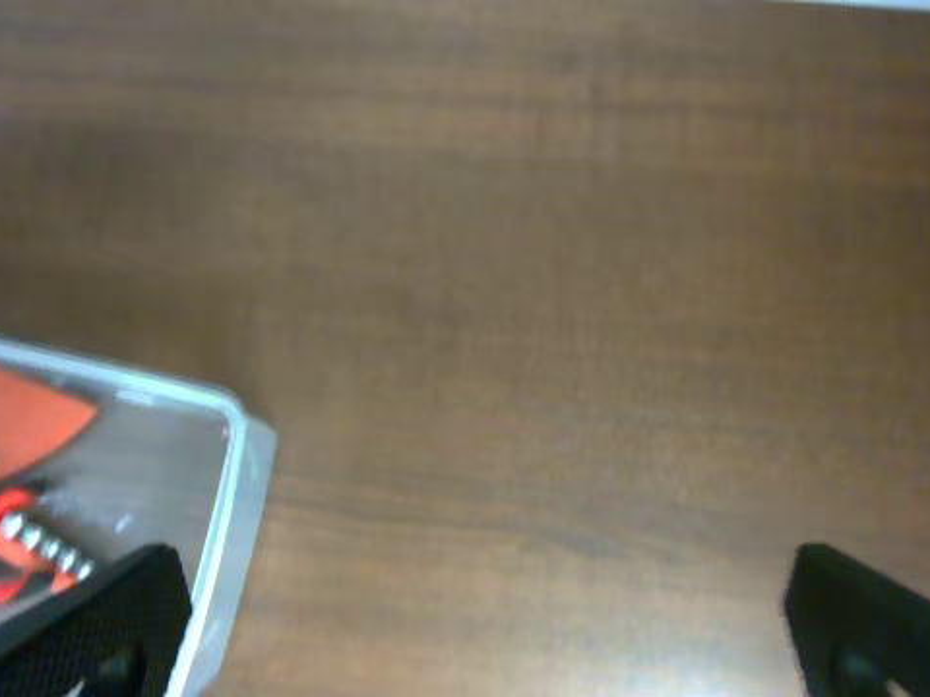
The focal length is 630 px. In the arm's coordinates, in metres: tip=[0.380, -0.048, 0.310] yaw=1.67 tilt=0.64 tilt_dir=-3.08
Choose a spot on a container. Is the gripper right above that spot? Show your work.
Container: pixel (163, 471)
Where the gripper would land: (468, 503)
Error right in the picture ≈ -0.202 m
Error up in the picture ≈ 0.019 m
Picture right, in the arm's axes = (cos(yaw), sin(yaw)) = (cos(1.67), sin(1.67)) = (-0.099, 0.995)
Picture up, in the arm's axes = (-sin(yaw), cos(yaw)) = (-0.995, -0.099)
Move = error right × picture right + error up × picture up = -0.202 × (-0.099, 0.995) + 0.019 × (-0.995, -0.099) = (0.001, -0.203) m
Target = tip + move = (0.380, -0.048) + (0.001, -0.203) = (0.381, -0.251) m
Length of the move = √(0.001² + (-0.203)²) = 0.203 m
Lined up (within 0.02 m)? 0.203 ≥ 0.02, so no
